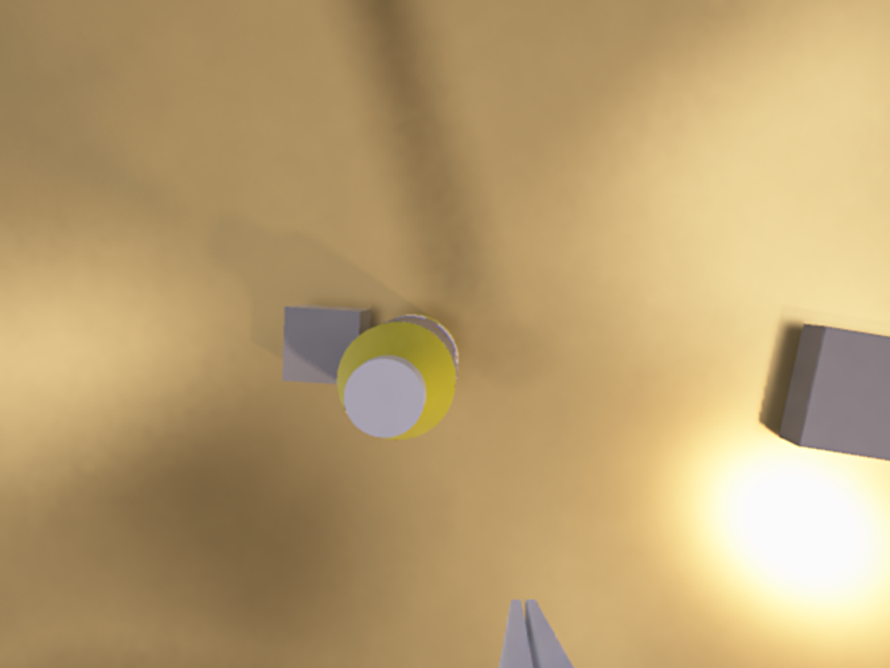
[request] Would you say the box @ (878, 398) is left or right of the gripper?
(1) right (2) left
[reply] 1
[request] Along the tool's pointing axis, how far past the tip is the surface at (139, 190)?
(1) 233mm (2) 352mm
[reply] 1
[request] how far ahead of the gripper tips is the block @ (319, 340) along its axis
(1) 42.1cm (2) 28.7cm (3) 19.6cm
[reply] 3
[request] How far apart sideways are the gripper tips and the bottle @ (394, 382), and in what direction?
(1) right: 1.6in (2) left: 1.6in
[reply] 2
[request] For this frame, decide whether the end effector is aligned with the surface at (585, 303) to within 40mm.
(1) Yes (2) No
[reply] 2
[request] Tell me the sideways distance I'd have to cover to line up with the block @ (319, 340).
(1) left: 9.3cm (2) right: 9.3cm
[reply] 1
